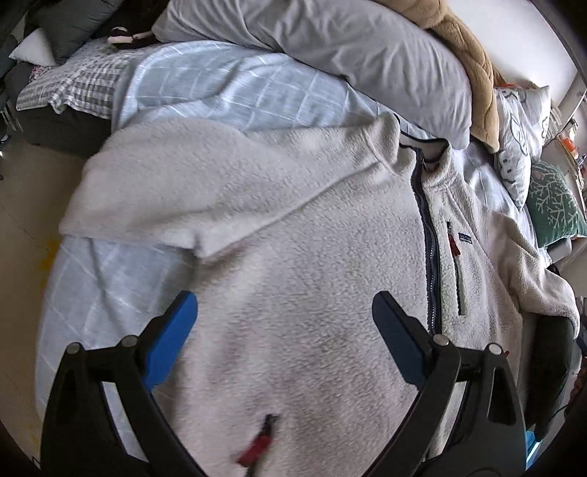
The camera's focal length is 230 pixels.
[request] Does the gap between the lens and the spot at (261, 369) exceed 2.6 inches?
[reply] yes
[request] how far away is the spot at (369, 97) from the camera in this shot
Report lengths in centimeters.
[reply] about 39.3 centimeters
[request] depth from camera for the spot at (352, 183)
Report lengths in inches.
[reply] about 11.4 inches
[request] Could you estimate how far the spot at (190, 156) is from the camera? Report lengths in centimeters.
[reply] about 25.1 centimeters
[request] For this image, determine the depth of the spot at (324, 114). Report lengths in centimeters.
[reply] about 34.6 centimeters
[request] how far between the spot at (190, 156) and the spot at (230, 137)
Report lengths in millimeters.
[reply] about 59 millimeters
